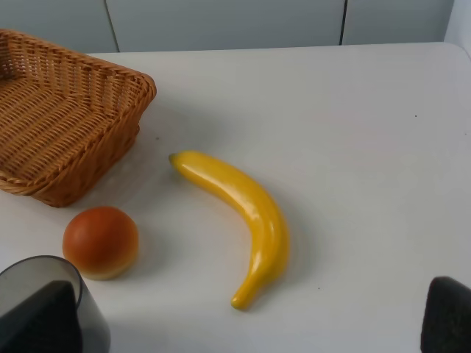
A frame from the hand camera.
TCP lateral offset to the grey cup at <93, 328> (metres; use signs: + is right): -0.11
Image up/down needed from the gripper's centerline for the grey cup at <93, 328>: down
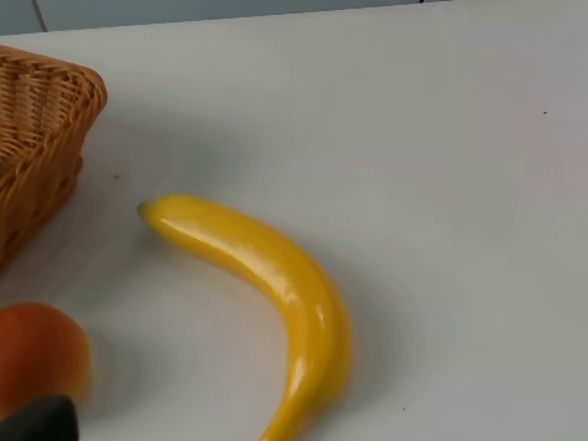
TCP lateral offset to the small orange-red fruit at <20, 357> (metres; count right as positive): -0.17
